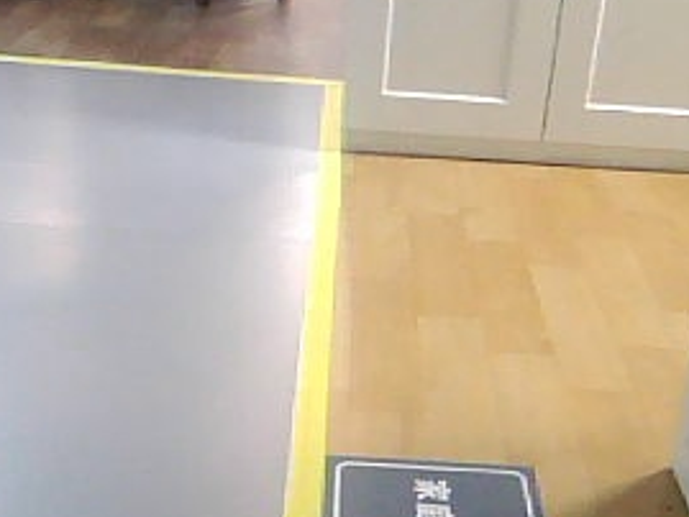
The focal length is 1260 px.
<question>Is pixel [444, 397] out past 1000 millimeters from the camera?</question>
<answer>Yes</answer>
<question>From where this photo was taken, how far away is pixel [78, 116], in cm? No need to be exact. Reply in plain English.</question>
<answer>In this image, the depth of pixel [78, 116] is roughly 321 centimeters.</answer>
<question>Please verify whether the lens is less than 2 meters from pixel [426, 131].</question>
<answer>No</answer>
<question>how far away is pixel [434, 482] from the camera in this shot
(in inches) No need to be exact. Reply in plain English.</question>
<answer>Pixel [434, 482] lies at roughly 70 inches from the camera.</answer>
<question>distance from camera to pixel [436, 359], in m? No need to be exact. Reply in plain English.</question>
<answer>From where the picture was taken, pixel [436, 359] is about 2.14 meters away.</answer>
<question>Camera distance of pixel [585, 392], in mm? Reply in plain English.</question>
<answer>From the viewpoint of this photo, pixel [585, 392] is 2055 millimeters away.</answer>
